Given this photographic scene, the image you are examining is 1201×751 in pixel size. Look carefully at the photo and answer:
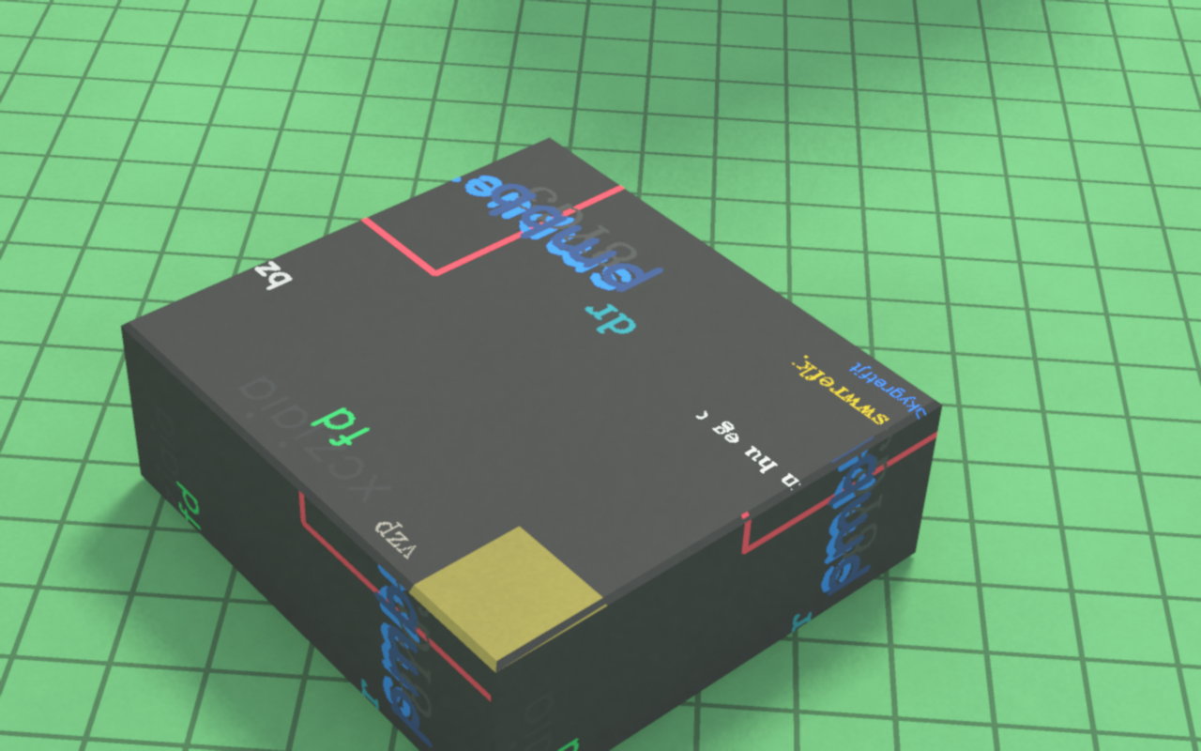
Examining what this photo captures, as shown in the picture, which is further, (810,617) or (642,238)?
(642,238)

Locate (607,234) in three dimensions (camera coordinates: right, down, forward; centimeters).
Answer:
(0.1, -2.1, 31.8)

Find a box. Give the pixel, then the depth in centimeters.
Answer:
(527,454), 27.9 centimeters

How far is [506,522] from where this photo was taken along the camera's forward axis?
0.883 ft

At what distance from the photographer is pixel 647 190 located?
14.96 inches

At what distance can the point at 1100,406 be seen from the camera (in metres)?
0.338

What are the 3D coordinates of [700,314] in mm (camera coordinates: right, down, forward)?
(14, -9, 304)

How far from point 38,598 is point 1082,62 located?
0.762 ft

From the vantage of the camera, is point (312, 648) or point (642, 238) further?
point (642, 238)

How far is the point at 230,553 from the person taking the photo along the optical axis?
0.301m

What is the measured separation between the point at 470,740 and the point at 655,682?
0.090 ft

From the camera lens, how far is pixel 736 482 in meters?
0.276

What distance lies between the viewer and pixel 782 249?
1.206 ft

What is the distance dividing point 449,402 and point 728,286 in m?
0.048

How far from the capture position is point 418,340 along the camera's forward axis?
0.974 feet

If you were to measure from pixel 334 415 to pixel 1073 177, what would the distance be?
166 mm

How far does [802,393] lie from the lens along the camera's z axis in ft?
0.954

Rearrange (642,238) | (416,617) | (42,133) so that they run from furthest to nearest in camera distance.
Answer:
(42,133) → (642,238) → (416,617)
